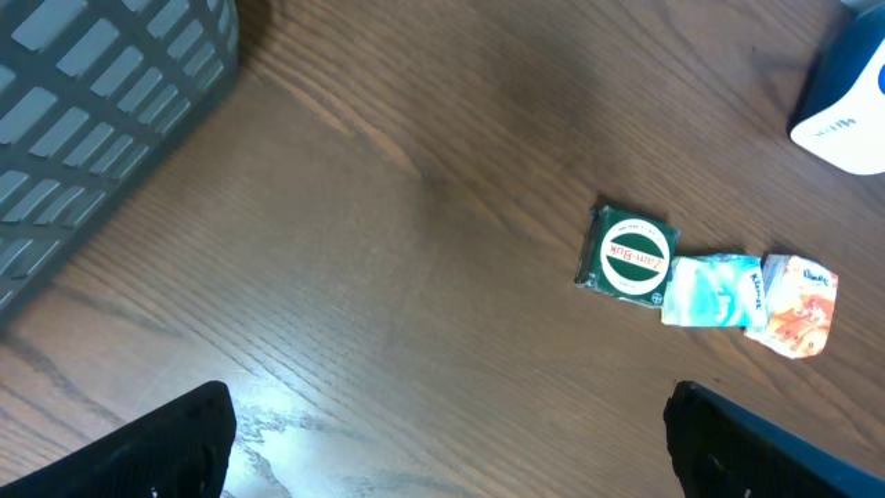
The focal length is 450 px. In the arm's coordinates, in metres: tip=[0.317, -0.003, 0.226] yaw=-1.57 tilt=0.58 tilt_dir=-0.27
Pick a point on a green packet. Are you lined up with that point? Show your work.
Green packet: pixel (631, 242)
Spot straight below the gripper: (387, 328)
Gap right in the image ≈ 0.176 m
Gap up in the image ≈ 0.065 m
Image right, in the arm's axes = (cos(yaw), sin(yaw)) = (cos(-1.57), sin(-1.57)) = (0.001, -1.000)
Image up, in the arm's axes = (-sin(yaw), cos(yaw)) = (1.000, 0.001)
Move = gap right · image right + gap up · image up = 0.176 · (0.001, -1.000) + 0.065 · (1.000, 0.001) = (0.065, -0.176) m
Target = tip + move = (0.317, -0.003) + (0.065, -0.176) = (0.382, -0.179) m
Distance to move = √(0.065² + (-0.176)²) = 0.188 m
Lined up (within 0.02 m)? 0.188 ≥ 0.02, so no
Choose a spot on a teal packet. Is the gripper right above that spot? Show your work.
Teal packet: pixel (714, 298)
Spot straight below the gripper: (387, 328)
Gap right in the image ≈ 0.239 m
Gap up in the image ≈ 0.025 m
Image right, in the arm's axes = (cos(yaw), sin(yaw)) = (cos(-1.57), sin(-1.57)) = (0.001, -1.000)
Image up, in the arm's axes = (-sin(yaw), cos(yaw)) = (1.000, 0.001)
Move = gap right · image right + gap up · image up = 0.239 · (0.001, -1.000) + 0.025 · (1.000, 0.001) = (0.025, -0.239) m
Target = tip + move = (0.317, -0.003) + (0.025, -0.239) = (0.342, -0.242) m
Distance to move = √(0.025² + (-0.239)²) = 0.240 m
Lined up (within 0.02 m)? 0.240 ≥ 0.02, so no
